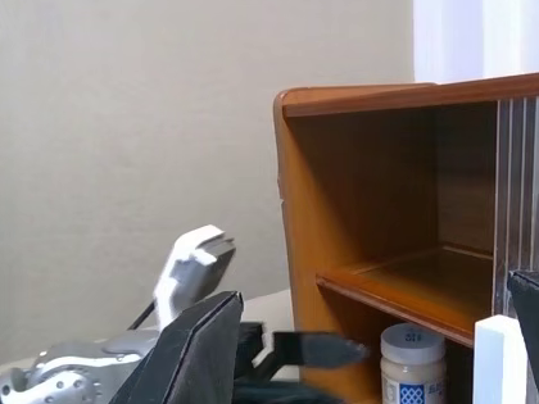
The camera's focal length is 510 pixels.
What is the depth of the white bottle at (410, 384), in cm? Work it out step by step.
Physical size: about 4.9 cm
Edges: (383, 384), (444, 384)
Size in pixels = 444 - 383 = 61 px
Depth = focal length * physical size / size in pixels = 510 * 4.9 / 61 = 41.0 cm
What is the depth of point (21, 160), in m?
0.680
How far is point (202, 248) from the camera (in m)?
0.322
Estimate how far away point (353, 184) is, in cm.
44.5
